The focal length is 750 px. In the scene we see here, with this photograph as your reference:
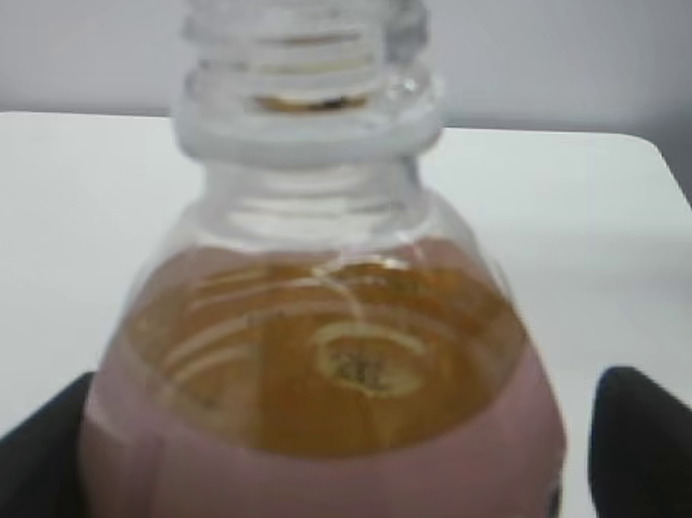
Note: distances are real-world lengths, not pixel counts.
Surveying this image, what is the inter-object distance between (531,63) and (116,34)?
14.05 inches

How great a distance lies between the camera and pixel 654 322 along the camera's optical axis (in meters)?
0.380

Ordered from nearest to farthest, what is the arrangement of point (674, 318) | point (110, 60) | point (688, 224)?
1. point (674, 318)
2. point (688, 224)
3. point (110, 60)

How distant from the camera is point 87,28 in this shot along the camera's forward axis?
0.646 meters

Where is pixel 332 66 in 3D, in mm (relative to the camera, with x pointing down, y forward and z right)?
(-163, 622, -12)

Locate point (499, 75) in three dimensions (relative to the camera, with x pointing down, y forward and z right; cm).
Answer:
(-15.1, 60.6, 12.6)

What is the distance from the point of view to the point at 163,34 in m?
0.640

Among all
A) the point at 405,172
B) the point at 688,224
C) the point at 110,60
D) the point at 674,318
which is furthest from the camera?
the point at 110,60

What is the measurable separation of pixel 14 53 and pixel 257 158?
273 millimetres

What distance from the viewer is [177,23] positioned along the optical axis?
0.633 metres

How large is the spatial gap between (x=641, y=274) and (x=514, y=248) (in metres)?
0.070

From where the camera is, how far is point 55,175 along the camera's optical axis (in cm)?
56.1

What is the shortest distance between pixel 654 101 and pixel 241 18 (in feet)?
1.133

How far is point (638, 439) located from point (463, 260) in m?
0.338

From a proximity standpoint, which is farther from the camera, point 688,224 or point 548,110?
point 548,110

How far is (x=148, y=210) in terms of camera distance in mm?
506

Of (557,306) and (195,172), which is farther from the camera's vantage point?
(195,172)

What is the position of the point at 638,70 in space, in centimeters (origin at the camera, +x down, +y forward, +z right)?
(-14.7, 57.8, 22.7)

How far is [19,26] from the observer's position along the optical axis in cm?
65.7

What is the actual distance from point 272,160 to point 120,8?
0.673 feet

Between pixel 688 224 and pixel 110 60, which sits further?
pixel 110 60

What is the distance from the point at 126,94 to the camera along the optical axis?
675 mm

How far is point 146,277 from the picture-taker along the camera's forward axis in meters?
0.430
